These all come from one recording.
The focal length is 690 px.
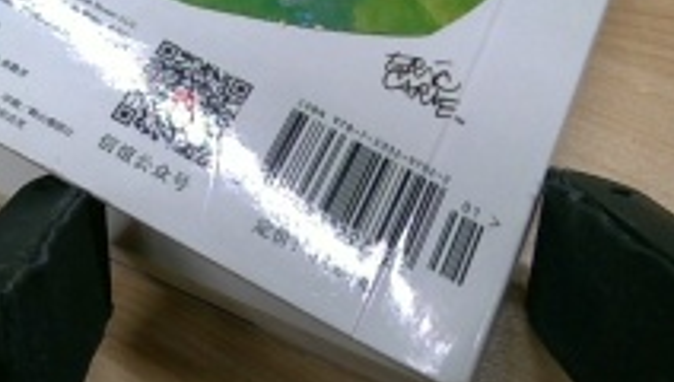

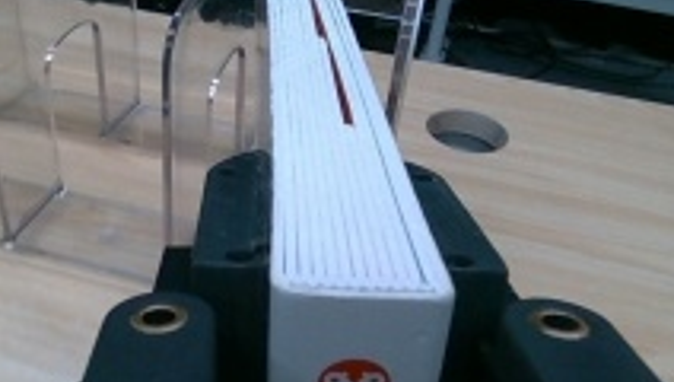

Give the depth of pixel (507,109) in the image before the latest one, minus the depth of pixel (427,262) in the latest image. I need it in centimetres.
2.4 cm
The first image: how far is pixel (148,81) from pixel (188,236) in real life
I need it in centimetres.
approximately 2.4 cm
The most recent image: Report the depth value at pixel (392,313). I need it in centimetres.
approximately 7.0 cm
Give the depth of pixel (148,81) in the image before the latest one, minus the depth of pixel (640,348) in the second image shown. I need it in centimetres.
-21.3 cm
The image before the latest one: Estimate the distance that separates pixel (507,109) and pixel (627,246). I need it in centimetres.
approximately 2.9 cm
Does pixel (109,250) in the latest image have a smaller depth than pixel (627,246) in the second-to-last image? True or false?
false
